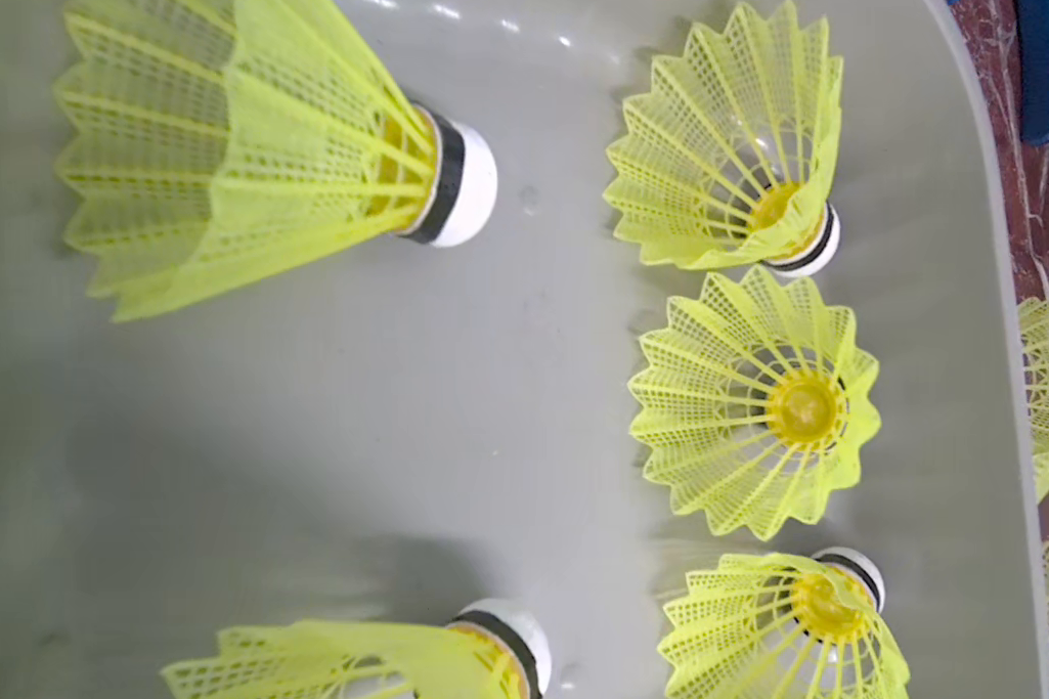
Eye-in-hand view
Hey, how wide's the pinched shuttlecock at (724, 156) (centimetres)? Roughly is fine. 6
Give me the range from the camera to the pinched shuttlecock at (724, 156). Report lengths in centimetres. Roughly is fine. 18
